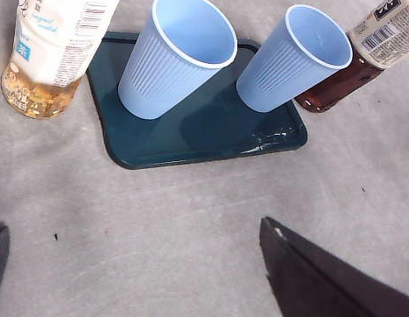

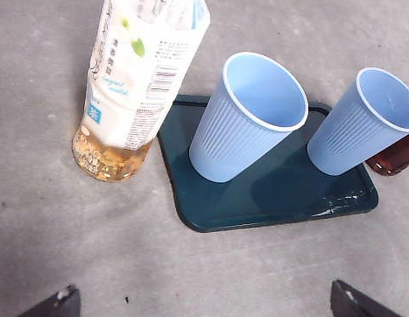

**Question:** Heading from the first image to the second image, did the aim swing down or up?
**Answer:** Up

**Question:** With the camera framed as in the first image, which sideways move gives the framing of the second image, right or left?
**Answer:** Left

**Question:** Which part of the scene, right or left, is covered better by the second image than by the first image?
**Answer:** Left

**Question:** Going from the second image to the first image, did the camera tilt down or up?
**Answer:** Down

